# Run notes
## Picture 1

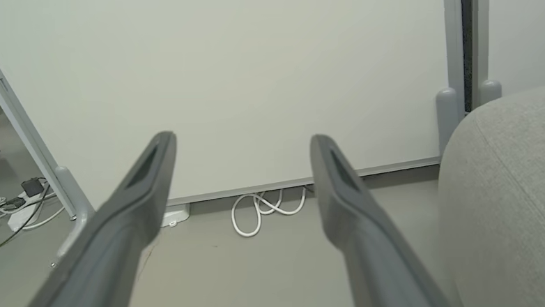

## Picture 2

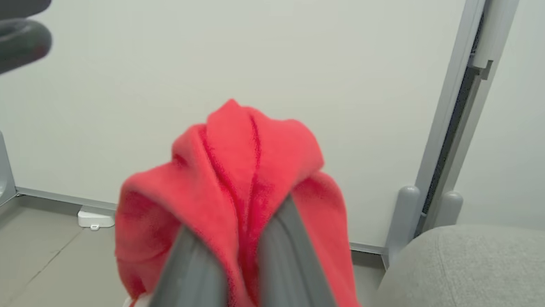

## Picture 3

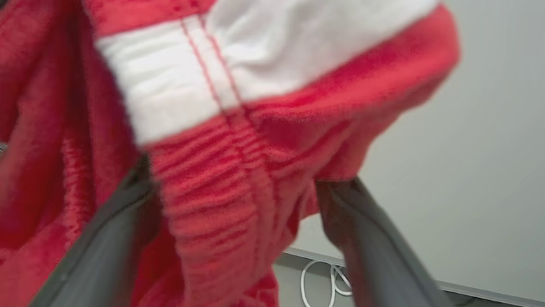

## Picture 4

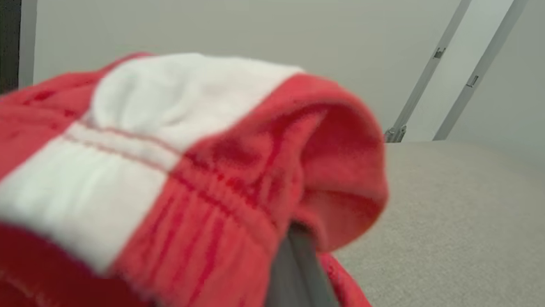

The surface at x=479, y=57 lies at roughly 98cm from the camera.
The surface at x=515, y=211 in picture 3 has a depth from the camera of 60cm.
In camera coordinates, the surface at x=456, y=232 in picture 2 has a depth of 44cm.
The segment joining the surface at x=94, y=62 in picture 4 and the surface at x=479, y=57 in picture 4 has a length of 100cm.
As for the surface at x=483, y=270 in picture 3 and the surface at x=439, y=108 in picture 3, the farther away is the surface at x=483, y=270 in picture 3.
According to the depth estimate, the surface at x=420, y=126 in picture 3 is 60cm from the camera.
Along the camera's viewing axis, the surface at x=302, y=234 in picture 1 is 82cm out.
